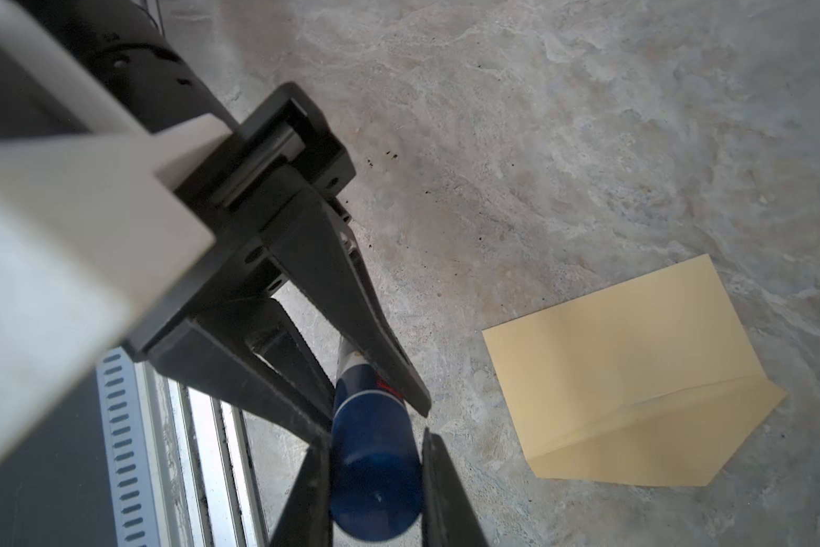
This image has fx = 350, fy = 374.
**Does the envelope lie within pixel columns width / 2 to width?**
Yes

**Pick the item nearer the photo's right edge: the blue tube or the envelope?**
The envelope

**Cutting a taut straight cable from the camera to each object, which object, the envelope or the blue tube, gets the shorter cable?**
The blue tube

